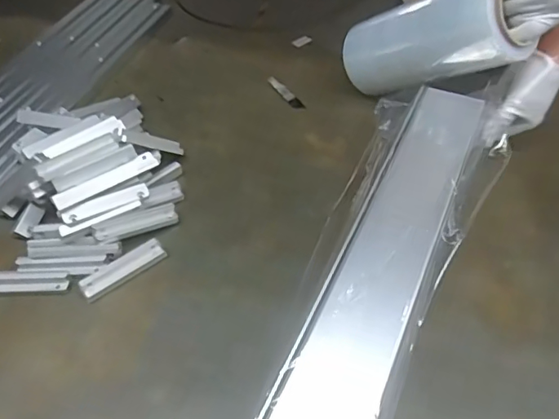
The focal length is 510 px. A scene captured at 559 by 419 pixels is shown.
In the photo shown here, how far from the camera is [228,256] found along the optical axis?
0.600 meters

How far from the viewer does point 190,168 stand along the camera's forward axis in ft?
2.316

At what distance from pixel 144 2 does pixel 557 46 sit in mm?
695

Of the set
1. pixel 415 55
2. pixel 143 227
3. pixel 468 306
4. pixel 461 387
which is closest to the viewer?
pixel 461 387

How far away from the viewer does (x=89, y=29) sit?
88.6 centimetres

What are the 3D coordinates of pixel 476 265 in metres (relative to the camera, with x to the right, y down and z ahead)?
(0.225, 0.064, 0.588)

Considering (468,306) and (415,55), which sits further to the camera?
(415,55)

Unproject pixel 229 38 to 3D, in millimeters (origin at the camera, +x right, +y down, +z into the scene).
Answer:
(-218, -748, 2244)

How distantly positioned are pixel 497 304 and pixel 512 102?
0.259 metres

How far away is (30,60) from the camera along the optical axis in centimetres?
84.2

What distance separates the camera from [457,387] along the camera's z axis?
19.71 inches

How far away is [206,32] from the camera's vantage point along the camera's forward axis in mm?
2272

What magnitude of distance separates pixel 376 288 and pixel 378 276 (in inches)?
0.51

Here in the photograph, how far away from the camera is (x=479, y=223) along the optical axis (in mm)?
641

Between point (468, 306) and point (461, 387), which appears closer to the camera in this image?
point (461, 387)

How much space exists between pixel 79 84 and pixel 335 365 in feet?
2.058

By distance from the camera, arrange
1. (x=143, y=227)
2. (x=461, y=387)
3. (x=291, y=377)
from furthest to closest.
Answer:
(x=143, y=227) → (x=461, y=387) → (x=291, y=377)

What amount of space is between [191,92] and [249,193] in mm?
219

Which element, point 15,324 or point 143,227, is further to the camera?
point 143,227

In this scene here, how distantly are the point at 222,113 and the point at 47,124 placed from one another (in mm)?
246

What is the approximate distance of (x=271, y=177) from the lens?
2.291 feet

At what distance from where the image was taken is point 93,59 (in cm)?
84.0

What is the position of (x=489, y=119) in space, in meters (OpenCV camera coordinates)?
(0.265, -0.114, 0.649)
